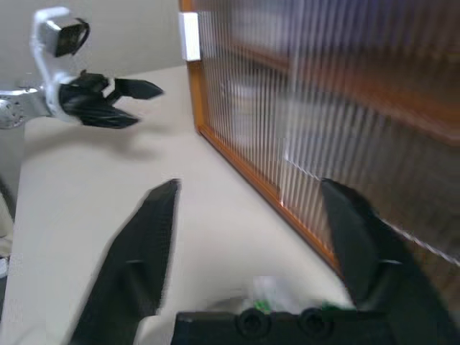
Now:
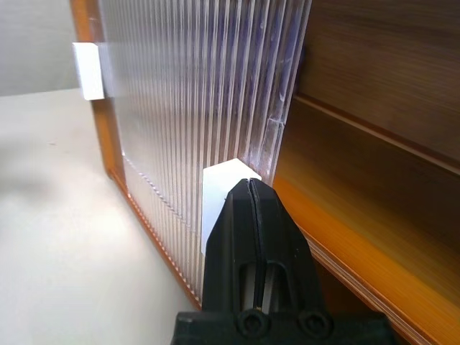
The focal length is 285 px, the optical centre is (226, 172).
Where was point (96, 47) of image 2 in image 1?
[196, 14]
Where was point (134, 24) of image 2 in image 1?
out of view
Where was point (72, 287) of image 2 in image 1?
[188, 206]
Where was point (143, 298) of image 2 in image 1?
[243, 211]
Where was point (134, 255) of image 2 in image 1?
[230, 185]
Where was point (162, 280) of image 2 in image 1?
[255, 200]
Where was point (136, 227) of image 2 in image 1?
[228, 166]
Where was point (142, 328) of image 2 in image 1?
[246, 229]
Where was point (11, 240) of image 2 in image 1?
[136, 178]
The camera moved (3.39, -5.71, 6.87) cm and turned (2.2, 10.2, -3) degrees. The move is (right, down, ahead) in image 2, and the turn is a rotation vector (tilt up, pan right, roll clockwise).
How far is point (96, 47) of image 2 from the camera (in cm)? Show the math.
Match in image 1: (196, 14)
Lens distortion: small
With the camera's turn undone = (196, 14) rotated by (-2.2, -10.2, 3) degrees = (153, 21)
Disparity in x = 153 − 96 = 57 px
Pixels from centre = 153 − 226 = -73 px
Depth = (focal length × move right − pixels from centre × move ahead) / disparity = (285 × 3.39 − (-73) × 6.87) / 57 = (966.15 − (-501.51)) / 57 = 1467.66 / 57 = 25.7 cm
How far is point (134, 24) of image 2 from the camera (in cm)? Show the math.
Match in image 1: out of view, so can't triangulate
Depth ≈ 17.7 cm
